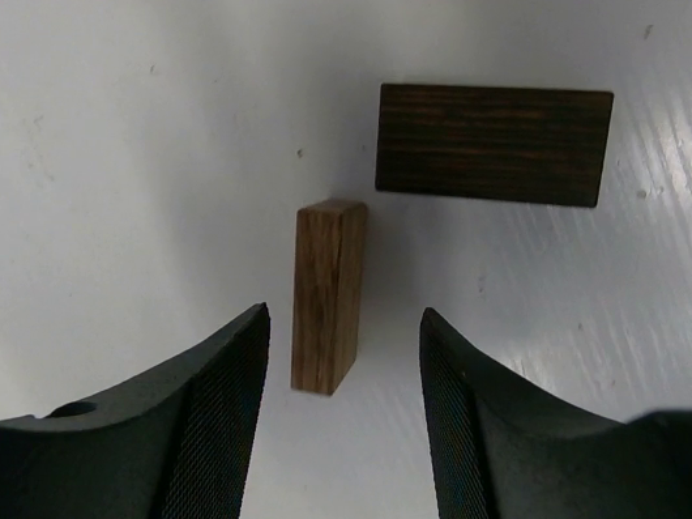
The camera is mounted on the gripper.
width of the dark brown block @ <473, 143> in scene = 28 mm
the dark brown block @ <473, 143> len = 58 mm
